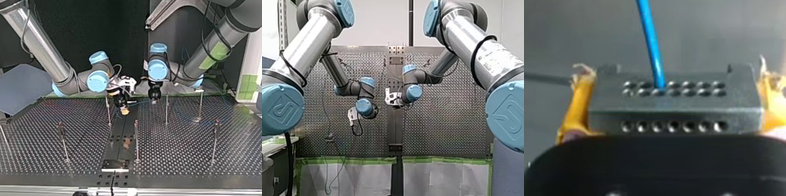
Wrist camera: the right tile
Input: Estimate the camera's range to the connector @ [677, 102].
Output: about 0.120 metres
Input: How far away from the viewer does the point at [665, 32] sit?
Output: about 0.224 metres
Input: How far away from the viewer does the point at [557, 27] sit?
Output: about 0.240 metres
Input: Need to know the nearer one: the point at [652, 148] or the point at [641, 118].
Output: the point at [652, 148]
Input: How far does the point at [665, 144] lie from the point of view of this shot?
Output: about 0.091 metres
